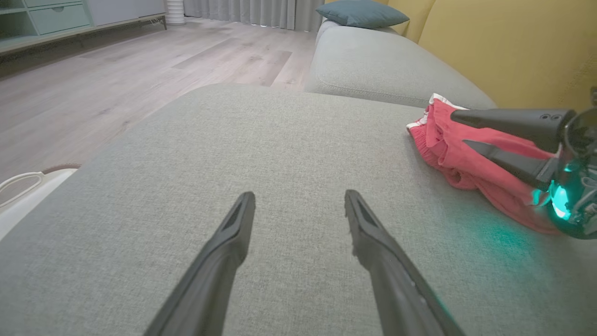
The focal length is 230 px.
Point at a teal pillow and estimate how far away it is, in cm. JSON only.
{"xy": [361, 13], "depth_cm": 142.3}
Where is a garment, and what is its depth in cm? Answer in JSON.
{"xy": [471, 173], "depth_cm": 21.3}
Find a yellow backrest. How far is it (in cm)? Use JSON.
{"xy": [517, 43], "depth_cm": 63.9}
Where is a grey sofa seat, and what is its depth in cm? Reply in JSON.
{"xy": [371, 66], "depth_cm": 67.4}
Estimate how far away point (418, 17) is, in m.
1.419
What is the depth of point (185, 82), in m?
1.373
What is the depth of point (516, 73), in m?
0.625
